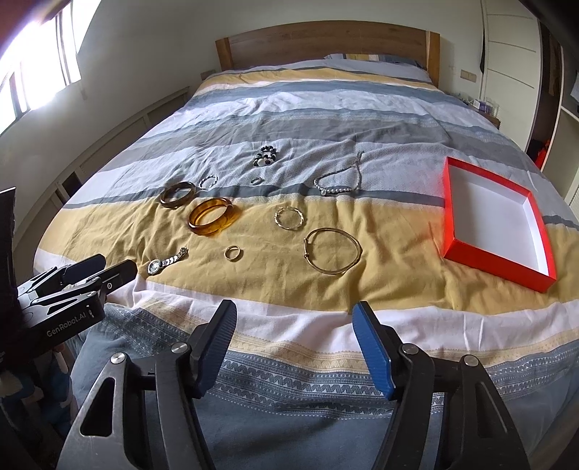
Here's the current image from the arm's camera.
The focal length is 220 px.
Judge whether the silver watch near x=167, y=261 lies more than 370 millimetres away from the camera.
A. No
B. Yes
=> A.
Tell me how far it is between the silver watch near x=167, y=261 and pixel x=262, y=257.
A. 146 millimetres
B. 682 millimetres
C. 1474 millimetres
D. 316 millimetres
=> A.
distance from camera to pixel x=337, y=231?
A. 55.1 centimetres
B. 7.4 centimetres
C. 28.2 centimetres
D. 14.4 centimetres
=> C.
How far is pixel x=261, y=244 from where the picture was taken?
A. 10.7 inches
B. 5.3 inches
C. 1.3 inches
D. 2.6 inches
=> A.
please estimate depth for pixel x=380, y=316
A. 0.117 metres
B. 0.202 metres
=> B.
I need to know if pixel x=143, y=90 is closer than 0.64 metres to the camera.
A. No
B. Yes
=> A.
